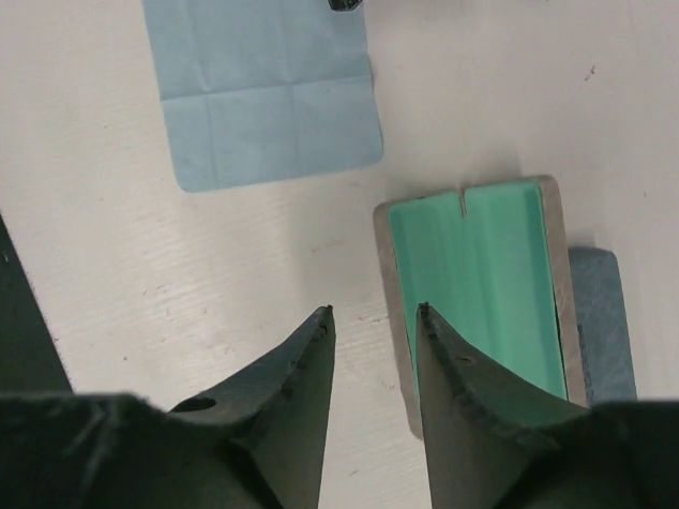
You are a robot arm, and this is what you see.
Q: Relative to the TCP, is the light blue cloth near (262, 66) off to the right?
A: No
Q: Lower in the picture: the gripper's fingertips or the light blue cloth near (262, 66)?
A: The gripper's fingertips
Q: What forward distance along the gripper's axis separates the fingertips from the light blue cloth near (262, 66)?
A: 209 mm
